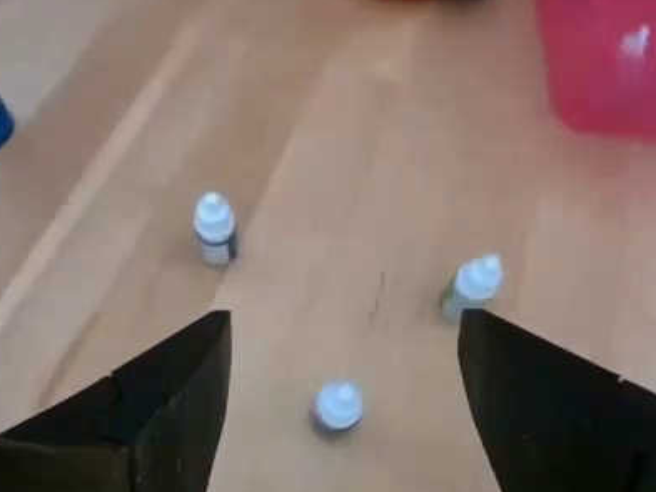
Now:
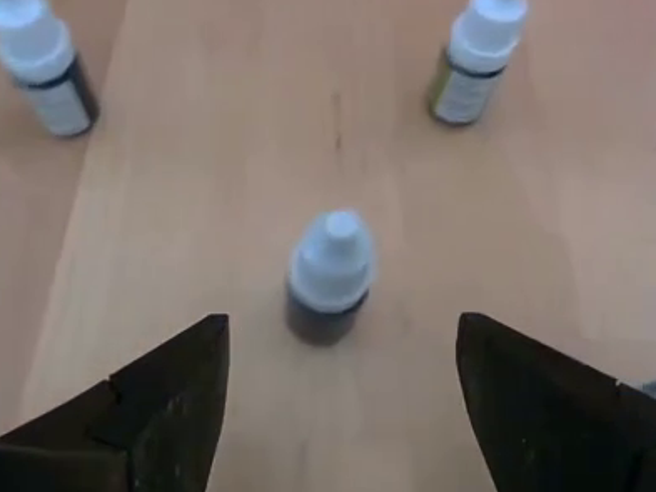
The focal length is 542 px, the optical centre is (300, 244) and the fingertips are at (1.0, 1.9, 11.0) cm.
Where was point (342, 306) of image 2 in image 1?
[342, 426]
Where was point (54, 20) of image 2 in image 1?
[230, 216]
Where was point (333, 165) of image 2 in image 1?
[363, 330]
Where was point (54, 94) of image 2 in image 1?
[217, 248]
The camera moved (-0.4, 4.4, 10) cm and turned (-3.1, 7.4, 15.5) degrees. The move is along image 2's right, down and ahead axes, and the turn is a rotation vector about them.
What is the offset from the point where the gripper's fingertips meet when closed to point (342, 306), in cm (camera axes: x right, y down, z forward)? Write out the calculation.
In image 1: (342, 426)
Lens distortion: small
With the camera's turn undone = (342, 426) rotated by (3.1, -7.4, -15.5) degrees = (315, 385)
Parallax in y = 385 - 306 = 79 px
Pixels from centre = 385 - 244 = 141 px
Depth = (focal length * move down - pixels from centre * move ahead) / parallax = (542 * 4.4 - 141 * 10) / 79 = (2384.8 - 1410) / 79 = 974.8 / 79 = 12.3 cm
Right of the camera = (x - centre x) * depth / focal length = (342 - 300) * 12.3 / 542 = 1.0 cm
Down from the camera = (y - centre y) * depth / focal length = (306 - 244) * 12.3 / 542 = 1.4 cm
Offset = (right, down, depth) - fingertips = (1.0, 1.4, 12.3) - (1.0, 1.9, 11.0) = (0.0, -0.5, 1.3) cm
Between the fingers? maybe
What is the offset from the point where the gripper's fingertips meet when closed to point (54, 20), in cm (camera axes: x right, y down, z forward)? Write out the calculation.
In image 1: (230, 216)
Lens distortion: small
With the camera's turn undone = (230, 216) rotated by (3.1, -7.4, -15.5) degrees = (149, 216)
Parallax in y = 216 - 20 = 196 px
Pixels from centre = 216 - 244 = -28 px
Depth = (focal length * move down - pixels from centre * move ahead) / parallax = (542 * 4.4 - (-28) * 10) / 196 = (2384.8 - (-280)) / 196 = 2664.8 / 196 = 13.6 cm
Right of the camera = (x - centre x) * depth / focal length = (54 - 300) * 13.6 / 542 = -6.2 cm
Down from the camera = (y - centre y) * depth / focal length = (20 - 244) * 13.6 / 542 = -5.6 cm
Offset = (right, down, depth) - fingertips = (-6.2, -5.6, 13.6) - (1.0, 1.9, 11.0) = (-7.2, -7.5, 2.6) cm
Between the fingers? no
